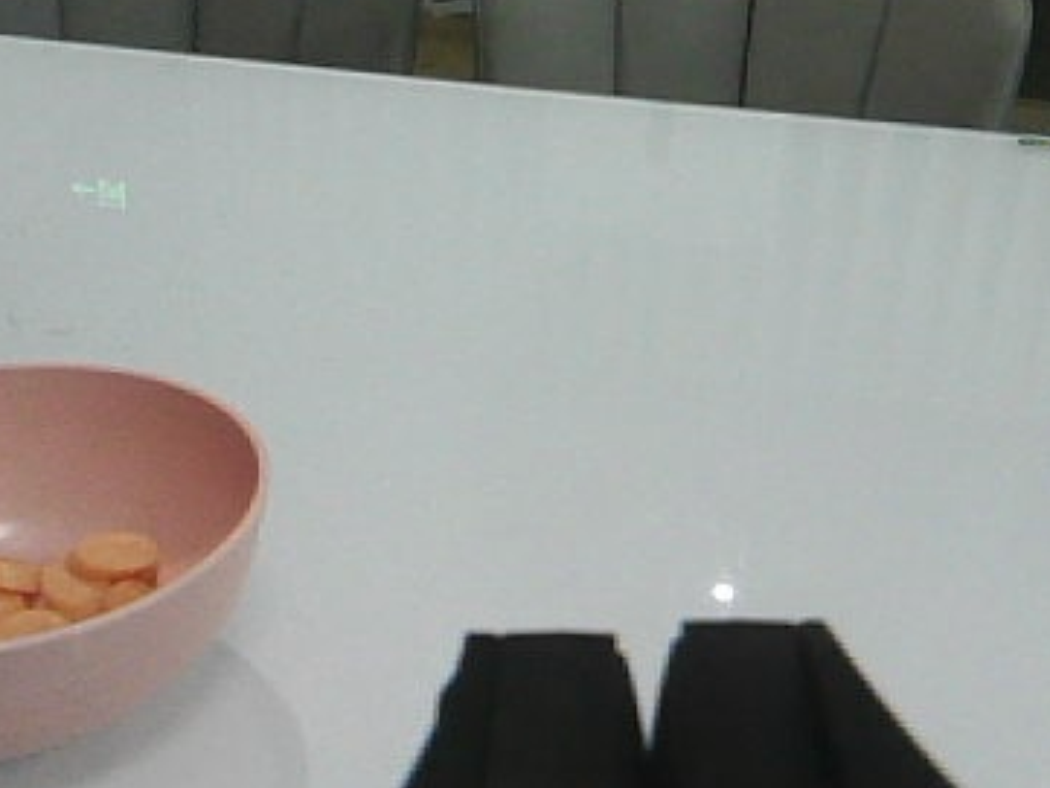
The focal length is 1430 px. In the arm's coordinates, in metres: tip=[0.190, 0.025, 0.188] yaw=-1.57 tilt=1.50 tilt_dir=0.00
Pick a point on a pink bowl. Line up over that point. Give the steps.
Pink bowl: pixel (13, 699)
Where the gripper would land: (651, 738)
Offset right in the picture ≈ -0.132 m
Offset up in the picture ≈ 0.157 m
Picture right, in the arm's axes = (cos(yaw), sin(yaw)) = (cos(-1.57), sin(-1.57)) = (0.001, -1.000)
Picture up, in the arm's axes = (-sin(yaw), cos(yaw)) = (1.000, 0.001)
Move = offset right · picture right + offset up · picture up = -0.132 · (0.001, -1.000) + 0.157 · (1.000, 0.001) = (0.157, 0.132) m
New position = tip + move = (0.190, 0.025) + (0.157, 0.132) = (0.347, 0.157) m
Distance to move = √(0.157² + 0.132²) = 0.205 m
Already lined up (within 0.02 m)? 0.205 ≥ 0.02, so no
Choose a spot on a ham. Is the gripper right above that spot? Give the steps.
Ham: pixel (30, 588)
Where the gripper would land: (651, 738)
Offset right in the picture ≈ -0.161 m
Offset up in the picture ≈ 0.235 m
Picture right, in the arm's axes = (cos(yaw), sin(yaw)) = (cos(-1.57), sin(-1.57)) = (0.001, -1.000)
Picture up, in the arm's axes = (-sin(yaw), cos(yaw)) = (1.000, 0.001)
Move = offset right · picture right + offset up · picture up = -0.161 · (0.001, -1.000) + 0.235 · (1.000, 0.001) = (0.235, 0.161) m
New position = tip + move = (0.190, 0.025) + (0.235, 0.161) = (0.425, 0.186) m
Distance to move = √(0.235² + 0.161²) = 0.285 m
Lined up (within 0.02 m)? 0.285 ≥ 0.02, so no
